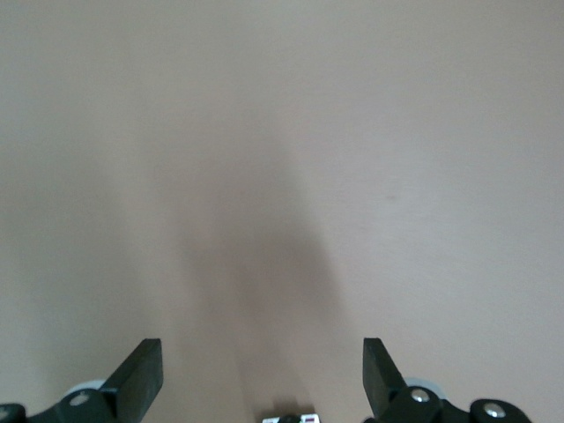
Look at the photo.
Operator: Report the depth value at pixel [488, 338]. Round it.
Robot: 0.27 meters
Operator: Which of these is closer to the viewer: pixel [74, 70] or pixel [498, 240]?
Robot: pixel [498, 240]
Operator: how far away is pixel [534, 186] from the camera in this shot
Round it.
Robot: 0.27 meters
